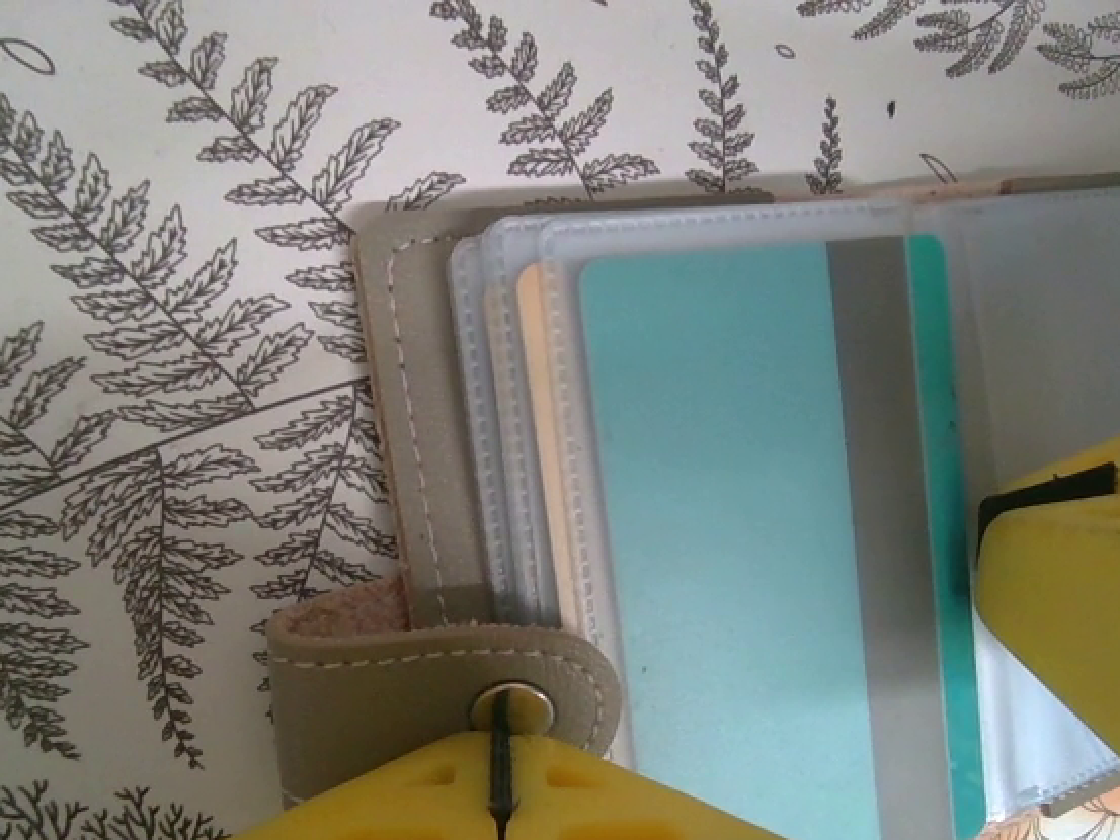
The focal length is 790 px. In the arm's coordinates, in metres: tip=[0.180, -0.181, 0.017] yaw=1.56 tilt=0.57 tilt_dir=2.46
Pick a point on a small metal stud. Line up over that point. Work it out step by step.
Small metal stud: pixel (519, 705)
Going straight down, the gripper lands at: (480, 756)
Error right in the image ≈ 0.000 m
Error up in the image ≈ 0.010 m
Image right, in the arm's axes = (cos(yaw), sin(yaw)) = (cos(1.56), sin(1.56)) = (0.011, 1.000)
Image up, in the arm's axes = (-sin(yaw), cos(yaw)) = (-1.000, 0.011)
Move = error right × image right + error up × image up = 0.000 × (0.011, 1.000) + 0.010 × (-1.000, 0.011) = (-0.010, 0.000) m
New position = tip + move = (0.180, -0.181) + (-0.010, 0.000) = (0.170, -0.181) m
Distance to move = √((-0.010)² + 0.000²) = 0.010 m
Already lined up (within 0.02 m)? 0.010 < 0.02, so yes
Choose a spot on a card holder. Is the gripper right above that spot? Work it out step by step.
Card holder: pixel (418, 405)
Going straight down, the gripper lands at: (480, 756)
Error right in the image ≈ -0.007 m
Error up in the image ≈ 0.044 m
Image right, in the arm's axes = (cos(yaw), sin(yaw)) = (cos(1.56), sin(1.56)) = (0.011, 1.000)
Image up, in the arm's axes = (-sin(yaw), cos(yaw)) = (-1.000, 0.011)
Move = error right × image right + error up × image up = -0.007 × (0.011, 1.000) + 0.044 × (-1.000, 0.011) = (-0.044, -0.007) m
New position = tip + move = (0.180, -0.181) + (-0.044, -0.007) = (0.136, -0.188) m
Distance to move = √((-0.044)² + (-0.007)²) = 0.045 m
Lined up (within 0.02 m)? 0.045 ≥ 0.02, so no
